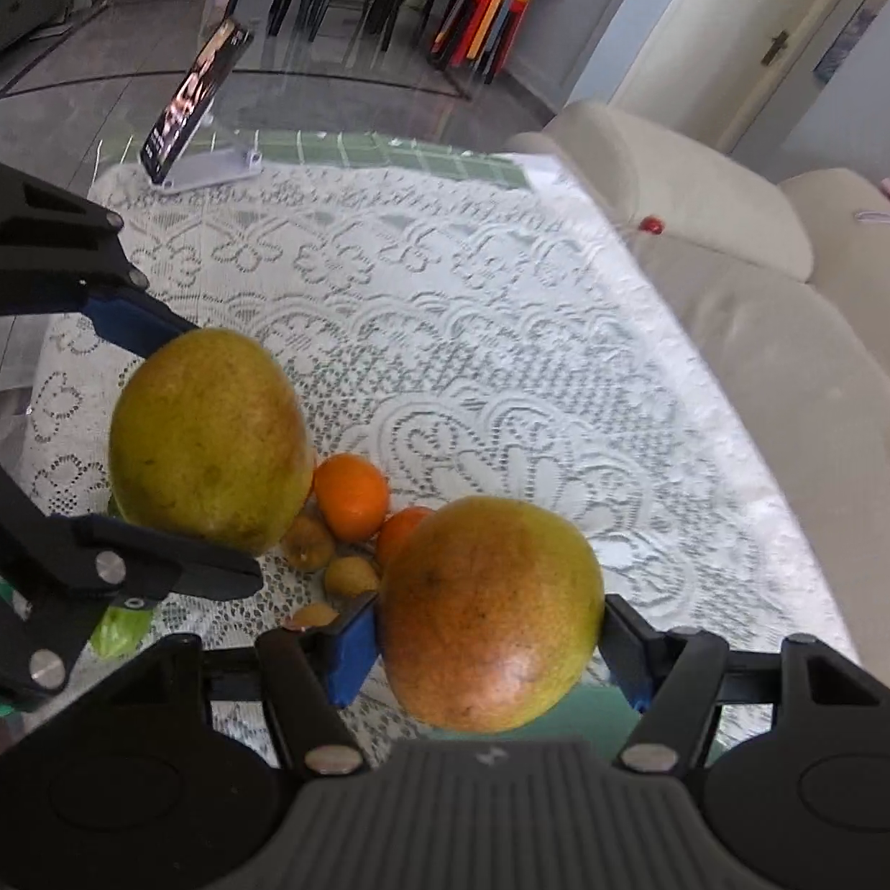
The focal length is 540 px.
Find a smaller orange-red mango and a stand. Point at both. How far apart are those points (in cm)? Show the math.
Smaller orange-red mango: at (491, 614), depth ≈ 11.1 cm
Stand: at (213, 168), depth ≈ 40.3 cm
Gap across the image ≈ 41.9 cm
Depth gap = 40.3 − 11.1 = 29.2 cm
Straight-line distance = √(gap across the image² + depth gap²) = √(41.9² + 29.2²) = 51.1 cm
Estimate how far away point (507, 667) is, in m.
0.11
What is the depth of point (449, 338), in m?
0.40
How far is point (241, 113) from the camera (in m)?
1.36
